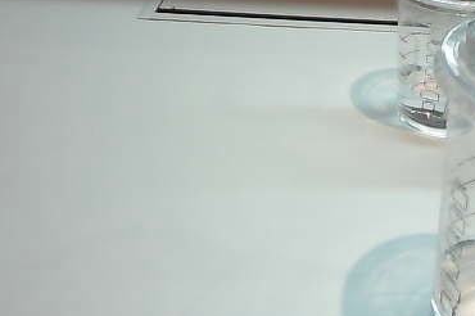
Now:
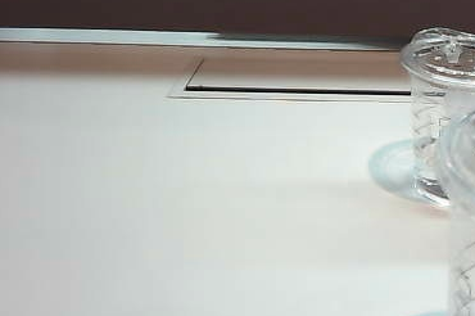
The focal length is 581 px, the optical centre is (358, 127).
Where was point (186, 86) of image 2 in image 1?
[158, 8]
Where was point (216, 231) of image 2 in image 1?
[194, 154]
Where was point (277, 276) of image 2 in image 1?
[259, 199]
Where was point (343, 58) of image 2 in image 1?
out of view
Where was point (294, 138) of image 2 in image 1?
[273, 63]
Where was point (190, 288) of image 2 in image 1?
[169, 208]
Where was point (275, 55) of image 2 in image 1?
out of view
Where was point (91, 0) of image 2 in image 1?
out of view
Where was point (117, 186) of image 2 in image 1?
[87, 107]
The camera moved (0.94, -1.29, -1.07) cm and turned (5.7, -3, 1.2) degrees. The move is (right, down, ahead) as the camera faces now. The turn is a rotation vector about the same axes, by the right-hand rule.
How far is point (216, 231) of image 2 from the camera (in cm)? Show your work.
Match in image 1: (194, 154)
Lens distortion: small
Corrected for the turn = (194, 154) rotated by (-5.7, 3, -1.2) degrees = (226, 215)
Disparity in y = 215 - 231 = -16 px
Pixels from centre = 215 - 127 = 88 px
Depth = (focal length × move down - pixels from centre × move ahead) / disparity = (581 × (-1.29) - 88 × (-1.07)) / (-16) = (-749.49 - (-94.16)) / (-16) = -655.33 / (-16) = 41.0 cm
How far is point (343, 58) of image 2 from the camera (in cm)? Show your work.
Match in image 1: out of view, so can't triangulate
Depth ≈ 71.8 cm
